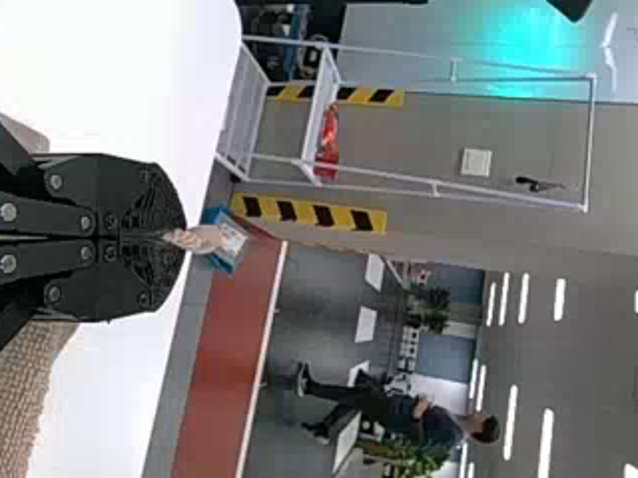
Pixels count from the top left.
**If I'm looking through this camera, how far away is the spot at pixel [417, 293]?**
approx. 1469.2 cm

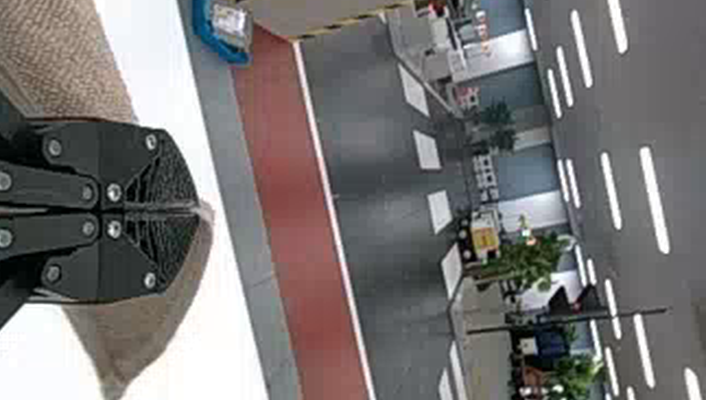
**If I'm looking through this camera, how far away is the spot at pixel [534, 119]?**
approx. 1406.2 cm

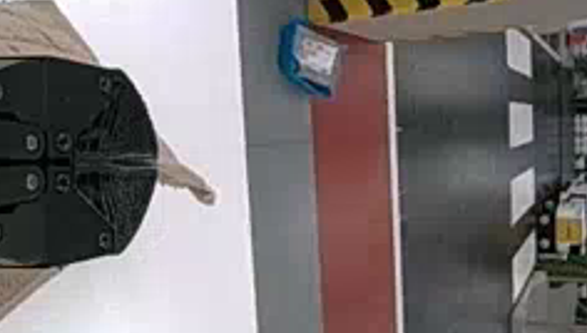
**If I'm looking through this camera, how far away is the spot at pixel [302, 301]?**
approx. 215.8 cm

